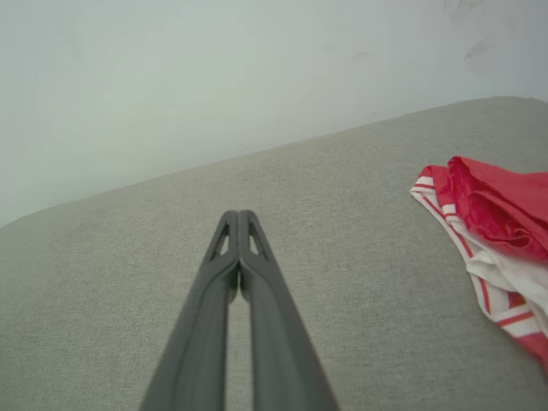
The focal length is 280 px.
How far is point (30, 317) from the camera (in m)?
0.32
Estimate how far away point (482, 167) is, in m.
0.23
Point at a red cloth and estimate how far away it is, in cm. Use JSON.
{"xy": [532, 213], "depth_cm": 18.1}
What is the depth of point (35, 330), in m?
0.30
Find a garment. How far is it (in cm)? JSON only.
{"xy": [538, 334], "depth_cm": 15.1}
